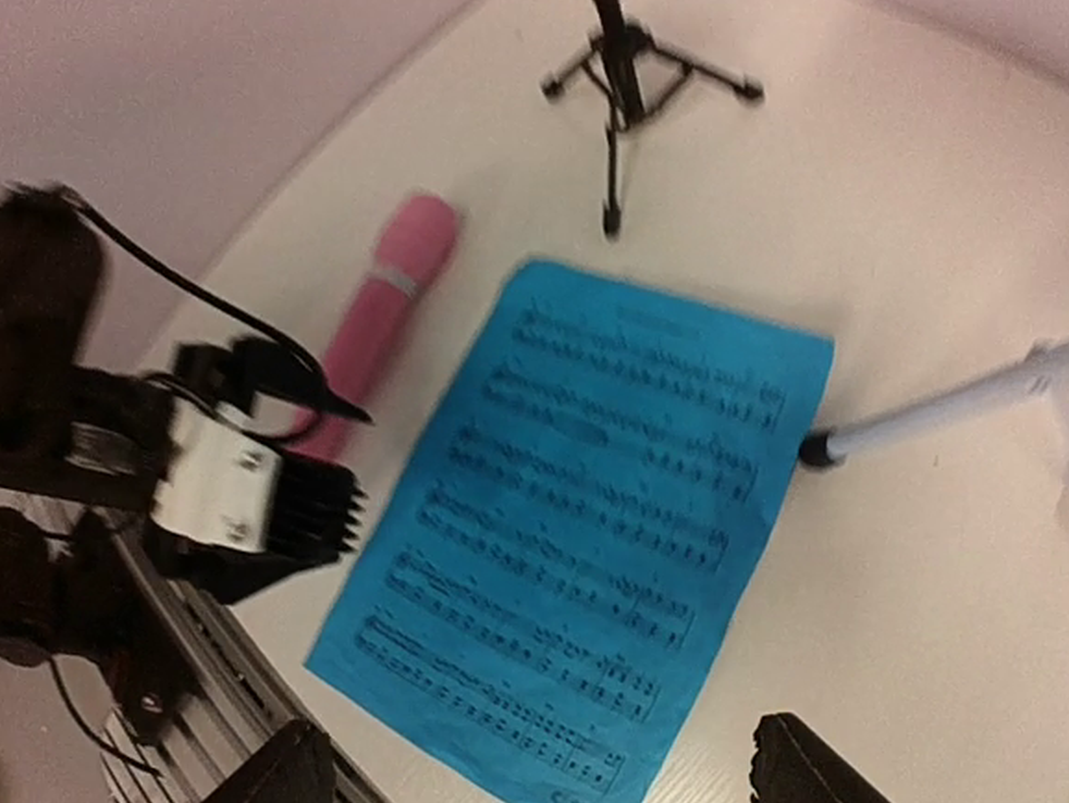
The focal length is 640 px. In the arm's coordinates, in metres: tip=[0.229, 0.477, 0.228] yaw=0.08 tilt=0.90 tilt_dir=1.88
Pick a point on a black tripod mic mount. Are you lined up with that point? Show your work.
Black tripod mic mount: pixel (624, 73)
Going straight down, the gripper lands at: (668, 710)
Offset right in the image ≈ 0.018 m (measured parallel to the ground, though from here the point appears left of the landing spot)
Offset up in the image ≈ 0.365 m
Image right, in the arm's axes = (cos(yaw), sin(yaw)) = (cos(0.08), sin(0.08)) = (0.997, 0.080)
Image up, in the arm's axes = (-sin(yaw), cos(yaw)) = (-0.080, 0.997)
Move = offset right × image right + offset up × image up = 0.018 × (0.997, 0.080) + 0.365 × (-0.080, 0.997) = (-0.011, 0.365) m
Goal = tip + move = (0.229, 0.477) + (-0.011, 0.365) = (0.218, 0.842) m
Distance to move = √((-0.011)² + 0.365²) = 0.365 m
Lined up (within 0.02 m)? 0.365 ≥ 0.02, so no
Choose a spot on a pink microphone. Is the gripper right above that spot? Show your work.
Pink microphone: pixel (387, 304)
Going straight down, the gripper lands at: (668, 710)
Offset right in the image ≈ -0.154 m
Offset up in the image ≈ 0.245 m
Image right, in the arm's axes = (cos(yaw), sin(yaw)) = (cos(0.08), sin(0.08)) = (0.997, 0.080)
Image up, in the arm's axes = (-sin(yaw), cos(yaw)) = (-0.080, 0.997)
Move = offset right × image right + offset up × image up = -0.154 × (0.997, 0.080) + 0.245 × (-0.080, 0.997) = (-0.173, 0.232) m
Goal = tip + move = (0.229, 0.477) + (-0.173, 0.232) = (0.056, 0.709) m
Distance to move = √((-0.173)² + 0.232²) = 0.289 m
Lined up (within 0.02 m)? 0.289 ≥ 0.02, so no
